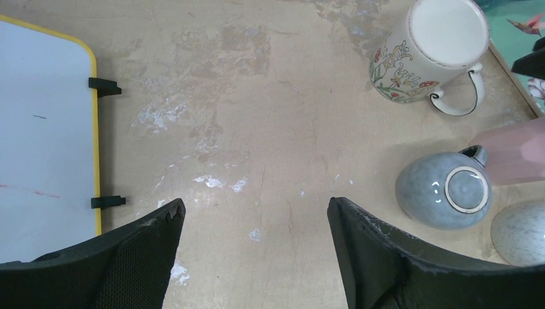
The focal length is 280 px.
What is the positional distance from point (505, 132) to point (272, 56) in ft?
1.090

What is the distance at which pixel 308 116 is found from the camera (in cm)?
40.0

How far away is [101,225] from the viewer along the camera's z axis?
1.166ft

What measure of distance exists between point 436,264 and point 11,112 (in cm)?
38.7

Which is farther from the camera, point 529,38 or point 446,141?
point 529,38

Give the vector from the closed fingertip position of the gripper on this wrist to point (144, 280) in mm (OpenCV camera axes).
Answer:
(-42, 21, -46)

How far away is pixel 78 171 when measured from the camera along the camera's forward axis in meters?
0.323

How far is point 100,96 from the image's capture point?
37.3 cm

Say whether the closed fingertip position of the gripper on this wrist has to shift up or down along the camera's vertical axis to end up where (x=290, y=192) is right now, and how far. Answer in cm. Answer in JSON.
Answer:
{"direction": "down", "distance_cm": 2.4}

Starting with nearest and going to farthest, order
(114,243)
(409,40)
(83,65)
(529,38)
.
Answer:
1. (114,243)
2. (409,40)
3. (83,65)
4. (529,38)

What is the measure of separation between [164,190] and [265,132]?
15.8 centimetres

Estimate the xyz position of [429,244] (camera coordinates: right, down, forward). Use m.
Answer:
(0.048, 0.028, 0.086)

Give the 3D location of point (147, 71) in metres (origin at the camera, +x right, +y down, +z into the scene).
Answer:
(-0.185, -0.123, 0.394)

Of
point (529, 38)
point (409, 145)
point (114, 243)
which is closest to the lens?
point (114, 243)

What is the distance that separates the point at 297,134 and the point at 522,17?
423 millimetres

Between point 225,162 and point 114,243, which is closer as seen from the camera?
point 114,243

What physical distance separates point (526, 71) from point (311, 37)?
0.264 m

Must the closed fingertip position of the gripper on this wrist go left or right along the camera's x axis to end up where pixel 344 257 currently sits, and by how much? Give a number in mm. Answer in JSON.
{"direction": "right", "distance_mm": 42}

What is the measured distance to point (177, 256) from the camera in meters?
0.358

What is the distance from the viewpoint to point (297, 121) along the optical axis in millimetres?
398

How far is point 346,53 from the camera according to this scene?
0.420m

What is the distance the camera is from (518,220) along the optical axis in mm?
349

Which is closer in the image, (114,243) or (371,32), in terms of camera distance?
(114,243)

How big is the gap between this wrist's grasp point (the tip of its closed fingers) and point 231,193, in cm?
23.5

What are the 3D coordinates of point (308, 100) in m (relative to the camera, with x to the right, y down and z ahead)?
(0.046, -0.083, 0.404)

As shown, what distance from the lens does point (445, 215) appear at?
31.1cm

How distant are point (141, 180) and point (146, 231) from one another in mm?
297
